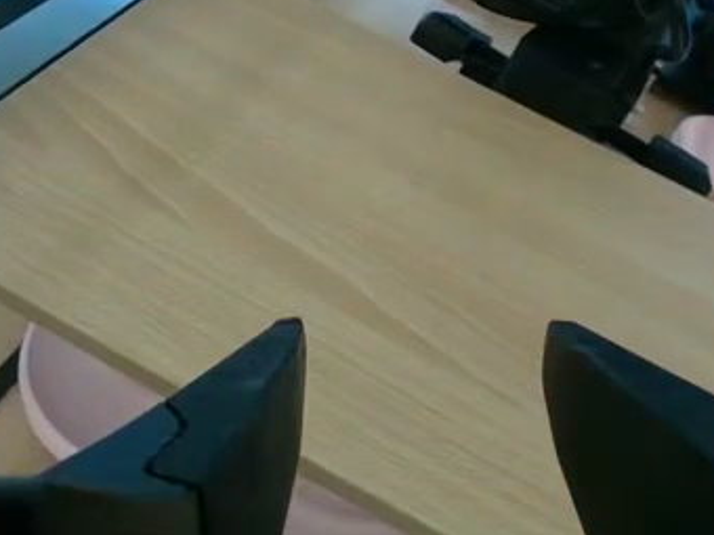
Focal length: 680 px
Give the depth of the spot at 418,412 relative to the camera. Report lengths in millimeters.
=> Approximately 188 mm.
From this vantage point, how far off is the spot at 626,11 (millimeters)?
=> Approximately 329 mm.
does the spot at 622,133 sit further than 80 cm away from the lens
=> No.
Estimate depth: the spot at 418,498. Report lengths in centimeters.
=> Approximately 17.4 cm.
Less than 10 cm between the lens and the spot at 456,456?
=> No.
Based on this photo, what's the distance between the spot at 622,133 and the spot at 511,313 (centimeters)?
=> Approximately 21.1 cm.
